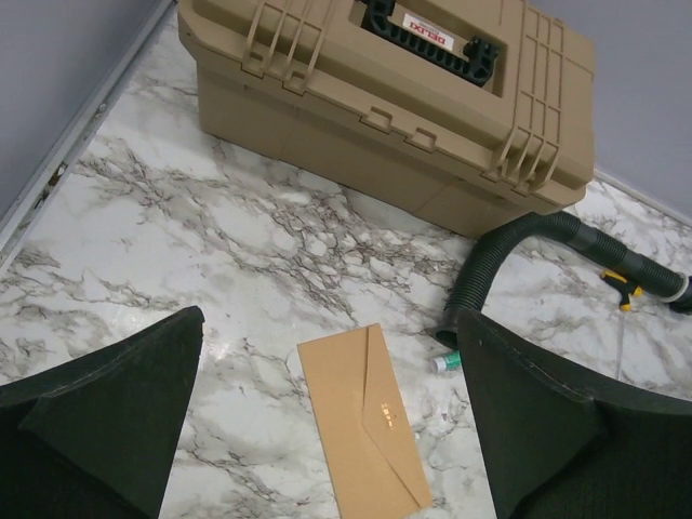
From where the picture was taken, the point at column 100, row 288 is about 447 mm away.
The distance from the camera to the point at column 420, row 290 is 578 mm.
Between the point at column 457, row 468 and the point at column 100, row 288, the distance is 466 mm.
